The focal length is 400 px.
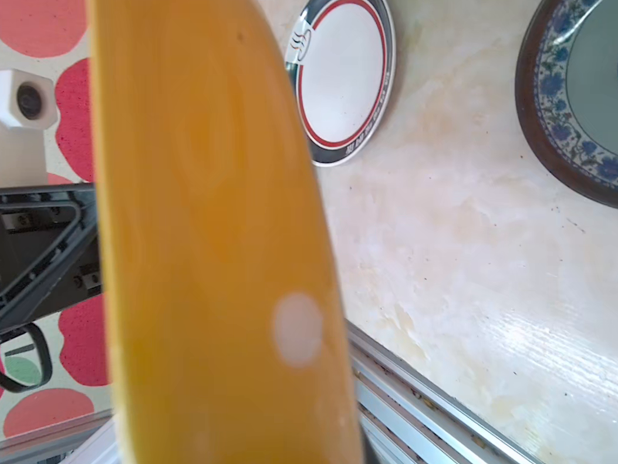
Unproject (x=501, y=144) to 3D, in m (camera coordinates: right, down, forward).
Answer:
(0.139, -0.061, 0.289)

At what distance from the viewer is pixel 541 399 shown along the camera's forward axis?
0.283 meters

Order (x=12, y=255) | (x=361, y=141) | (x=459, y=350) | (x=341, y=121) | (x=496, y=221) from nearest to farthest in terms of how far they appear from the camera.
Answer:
(x=12, y=255)
(x=496, y=221)
(x=459, y=350)
(x=361, y=141)
(x=341, y=121)

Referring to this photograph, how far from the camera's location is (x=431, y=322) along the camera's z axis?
350mm

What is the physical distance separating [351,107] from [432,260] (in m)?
0.167

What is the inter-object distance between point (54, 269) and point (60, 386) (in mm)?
609

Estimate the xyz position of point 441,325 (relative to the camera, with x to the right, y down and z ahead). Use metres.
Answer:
(0.110, 0.072, 0.342)

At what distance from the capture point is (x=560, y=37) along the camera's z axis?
0.247 m

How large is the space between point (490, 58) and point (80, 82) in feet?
1.812

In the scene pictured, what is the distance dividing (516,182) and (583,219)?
0.152 ft

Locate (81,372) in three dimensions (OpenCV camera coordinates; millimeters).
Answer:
(-392, 223, 673)

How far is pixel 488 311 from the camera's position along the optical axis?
0.308 meters

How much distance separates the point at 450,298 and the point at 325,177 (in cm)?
18.9

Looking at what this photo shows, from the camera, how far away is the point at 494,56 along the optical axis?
0.287 metres

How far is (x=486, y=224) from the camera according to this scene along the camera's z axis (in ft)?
0.995

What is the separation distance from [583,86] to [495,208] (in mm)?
91

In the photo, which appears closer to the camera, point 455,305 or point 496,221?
point 496,221

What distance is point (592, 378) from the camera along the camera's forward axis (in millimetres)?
258

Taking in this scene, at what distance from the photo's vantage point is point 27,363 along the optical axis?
618 mm

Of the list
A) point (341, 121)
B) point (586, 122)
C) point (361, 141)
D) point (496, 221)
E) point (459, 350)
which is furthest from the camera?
point (341, 121)

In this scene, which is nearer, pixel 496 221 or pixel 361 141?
pixel 496 221

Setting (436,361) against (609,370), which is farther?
(436,361)

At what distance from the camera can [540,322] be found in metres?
0.279
